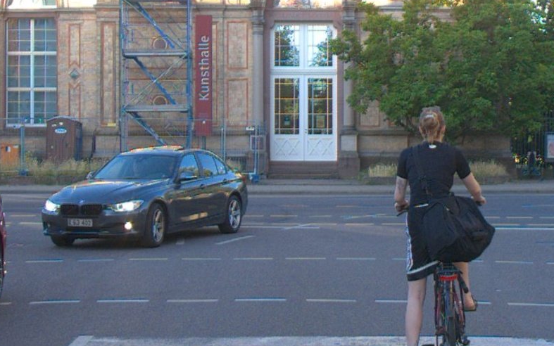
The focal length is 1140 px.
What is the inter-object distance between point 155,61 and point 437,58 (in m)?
11.4

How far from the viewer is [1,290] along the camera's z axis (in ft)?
37.1

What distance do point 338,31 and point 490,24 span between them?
5.95 m

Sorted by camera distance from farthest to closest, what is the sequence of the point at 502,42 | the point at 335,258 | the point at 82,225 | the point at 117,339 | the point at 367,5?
the point at 367,5
the point at 502,42
the point at 82,225
the point at 335,258
the point at 117,339

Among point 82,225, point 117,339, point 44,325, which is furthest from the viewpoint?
point 82,225

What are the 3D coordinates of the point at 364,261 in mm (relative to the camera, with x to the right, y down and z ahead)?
(1167, 1107, 14996)

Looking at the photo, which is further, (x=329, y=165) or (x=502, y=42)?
(x=329, y=165)

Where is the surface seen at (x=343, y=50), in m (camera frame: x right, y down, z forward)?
(2.41, -4.20, 40.90)

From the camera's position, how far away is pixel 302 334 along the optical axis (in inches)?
362

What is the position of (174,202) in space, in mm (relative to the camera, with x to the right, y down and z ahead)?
(-1610, 432, 17939)

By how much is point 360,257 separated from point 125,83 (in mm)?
29064

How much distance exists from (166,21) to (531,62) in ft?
46.7

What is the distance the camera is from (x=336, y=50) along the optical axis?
4073 centimetres

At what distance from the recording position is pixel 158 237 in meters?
17.4

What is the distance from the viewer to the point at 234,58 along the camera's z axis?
147 ft

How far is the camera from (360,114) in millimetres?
44723

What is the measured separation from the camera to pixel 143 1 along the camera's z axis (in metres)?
43.2

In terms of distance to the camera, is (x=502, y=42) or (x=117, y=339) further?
(x=502, y=42)

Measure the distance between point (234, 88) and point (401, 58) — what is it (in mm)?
6662

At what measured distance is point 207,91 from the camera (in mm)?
41499

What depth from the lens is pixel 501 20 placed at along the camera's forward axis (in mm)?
41664

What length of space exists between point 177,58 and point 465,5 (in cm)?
1150

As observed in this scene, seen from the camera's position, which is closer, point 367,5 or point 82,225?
point 82,225
